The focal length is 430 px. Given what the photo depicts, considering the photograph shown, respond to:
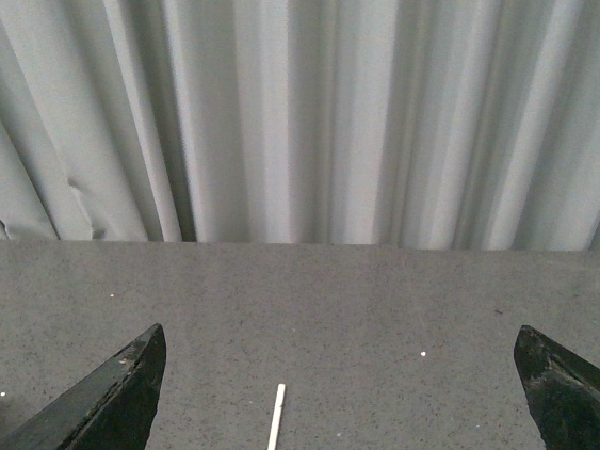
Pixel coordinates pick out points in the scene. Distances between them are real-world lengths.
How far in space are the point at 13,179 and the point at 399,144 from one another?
0.595 m

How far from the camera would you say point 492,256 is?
2.151 ft

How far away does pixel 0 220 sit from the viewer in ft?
2.276

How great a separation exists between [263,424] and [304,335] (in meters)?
0.128

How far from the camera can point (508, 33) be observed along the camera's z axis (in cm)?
56.4

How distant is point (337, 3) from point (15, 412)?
0.601 meters

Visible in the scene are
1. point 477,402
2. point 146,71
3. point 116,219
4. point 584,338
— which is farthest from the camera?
point 116,219

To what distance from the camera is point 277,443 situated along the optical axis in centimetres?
37.9

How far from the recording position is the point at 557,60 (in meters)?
0.541

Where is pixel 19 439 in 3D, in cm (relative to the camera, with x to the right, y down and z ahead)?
(-4.3, 3.3, 6.2)

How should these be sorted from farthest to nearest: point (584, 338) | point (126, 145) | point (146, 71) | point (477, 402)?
point (126, 145)
point (146, 71)
point (584, 338)
point (477, 402)

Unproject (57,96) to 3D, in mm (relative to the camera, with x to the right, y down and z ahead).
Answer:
(-328, -173, 572)

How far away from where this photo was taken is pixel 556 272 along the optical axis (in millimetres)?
616

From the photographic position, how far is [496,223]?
2.189 feet

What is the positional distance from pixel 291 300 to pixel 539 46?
17.96 inches

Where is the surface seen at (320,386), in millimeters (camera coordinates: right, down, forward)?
(21, 168, 436)

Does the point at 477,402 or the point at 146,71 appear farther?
the point at 146,71

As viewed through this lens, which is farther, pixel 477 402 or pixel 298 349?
pixel 298 349

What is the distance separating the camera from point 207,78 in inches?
23.39

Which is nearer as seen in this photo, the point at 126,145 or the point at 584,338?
the point at 584,338

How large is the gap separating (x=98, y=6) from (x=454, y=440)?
64.5 centimetres

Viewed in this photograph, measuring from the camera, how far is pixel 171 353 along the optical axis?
47.9 centimetres

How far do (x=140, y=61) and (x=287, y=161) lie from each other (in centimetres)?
23.9
